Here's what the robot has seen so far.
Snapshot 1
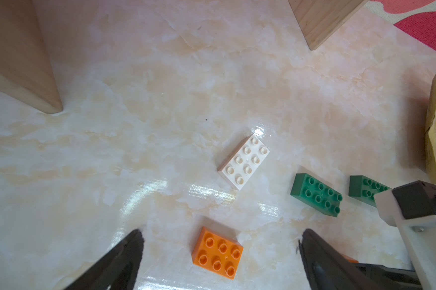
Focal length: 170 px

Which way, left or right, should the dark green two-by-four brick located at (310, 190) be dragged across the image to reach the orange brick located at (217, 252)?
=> left
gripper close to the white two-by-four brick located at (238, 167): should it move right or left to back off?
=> left
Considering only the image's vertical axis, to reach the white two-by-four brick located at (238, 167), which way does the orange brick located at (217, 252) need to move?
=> up
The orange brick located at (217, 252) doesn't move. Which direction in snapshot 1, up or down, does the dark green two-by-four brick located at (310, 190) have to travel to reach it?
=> down
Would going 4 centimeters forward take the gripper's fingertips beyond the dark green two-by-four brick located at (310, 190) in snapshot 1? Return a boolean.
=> false
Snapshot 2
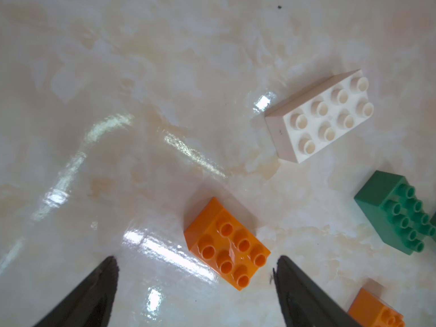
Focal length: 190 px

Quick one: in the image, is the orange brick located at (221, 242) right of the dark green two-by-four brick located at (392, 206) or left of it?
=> left
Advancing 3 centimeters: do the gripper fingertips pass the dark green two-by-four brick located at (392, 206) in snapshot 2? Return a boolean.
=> false
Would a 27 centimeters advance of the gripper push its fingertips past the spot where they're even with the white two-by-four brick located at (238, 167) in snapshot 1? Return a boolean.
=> true
